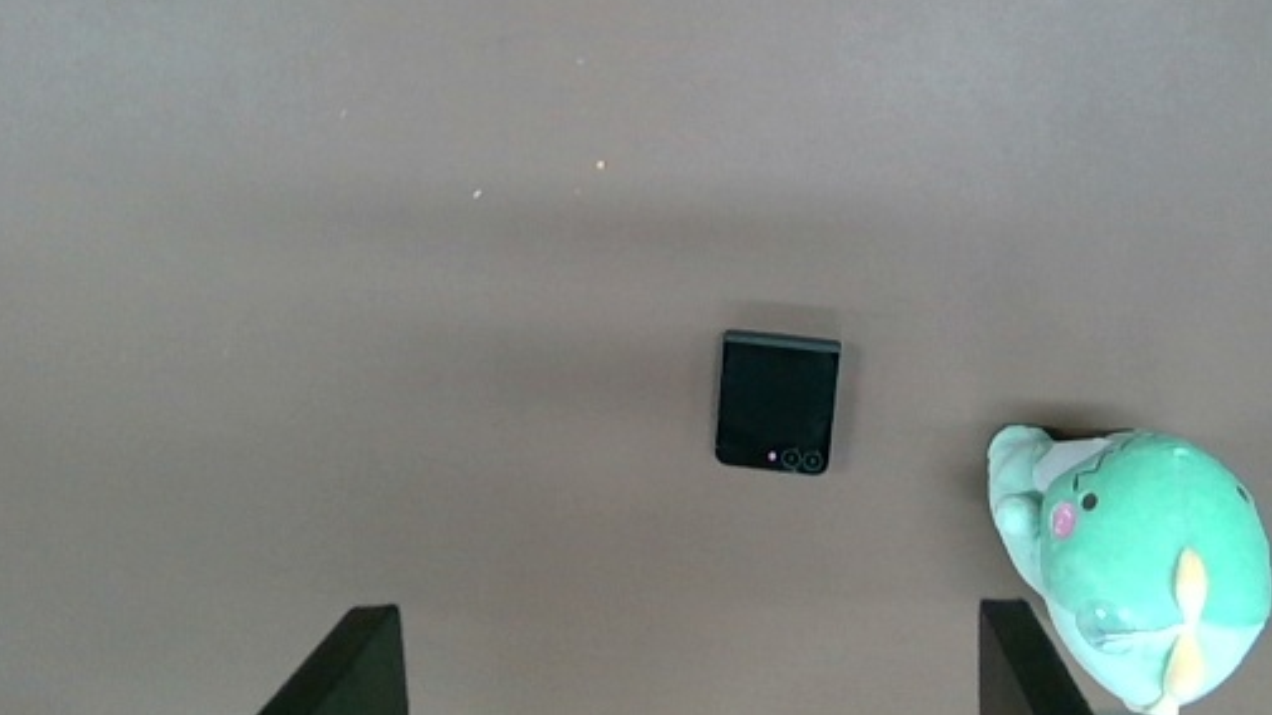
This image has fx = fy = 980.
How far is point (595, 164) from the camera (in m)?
0.596
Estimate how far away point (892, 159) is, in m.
0.578
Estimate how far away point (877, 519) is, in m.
0.610
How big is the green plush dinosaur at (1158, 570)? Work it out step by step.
True size ≈ 13.6 cm
Edge pixels: (1075, 441), (1226, 676)
Apparent size = sqrt((1226 - 1075)^2 + (676 - 441)^2) = 279 px
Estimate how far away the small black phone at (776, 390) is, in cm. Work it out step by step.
True size ≈ 8.3 cm
Edge pixels: (769, 468), (782, 336)
Apparent size = sqrt((782 - 769)^2 + (468 - 336)^2) = 133 px
Depth = focal length * true size / apparent size = 980 * 8.3 / 133 = 61.2 cm
